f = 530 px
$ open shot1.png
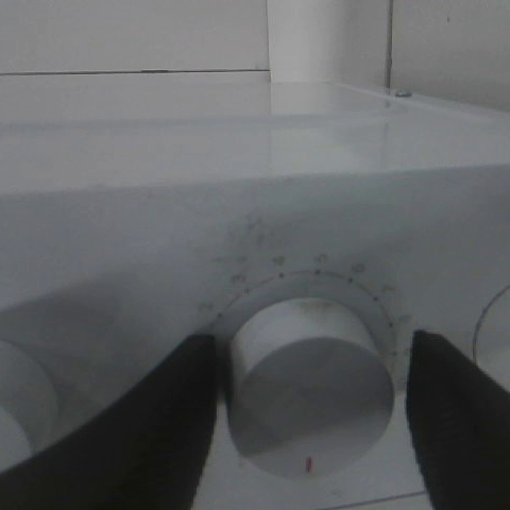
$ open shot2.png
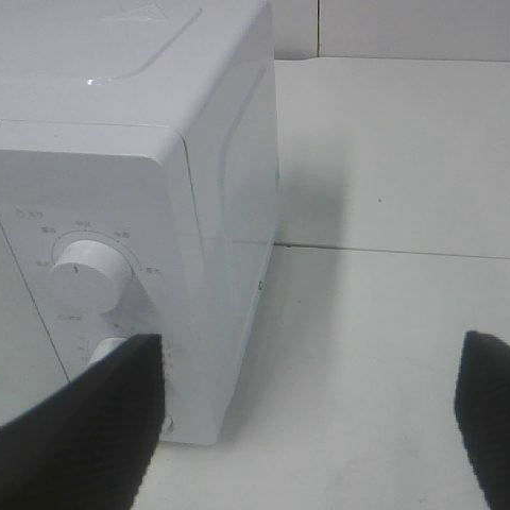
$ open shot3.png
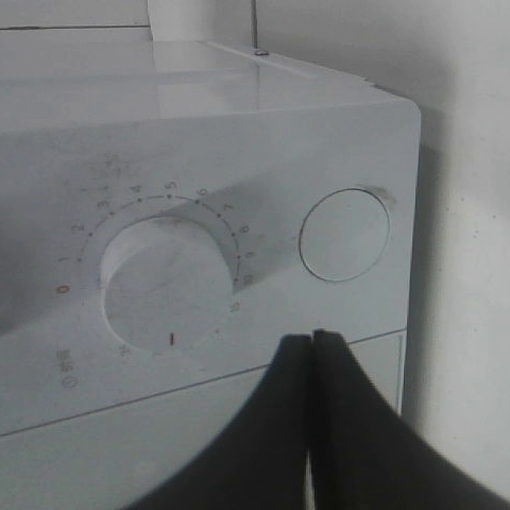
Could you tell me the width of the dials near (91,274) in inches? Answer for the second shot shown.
Approximately 1.4 inches.
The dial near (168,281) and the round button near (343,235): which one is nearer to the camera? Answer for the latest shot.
The dial.
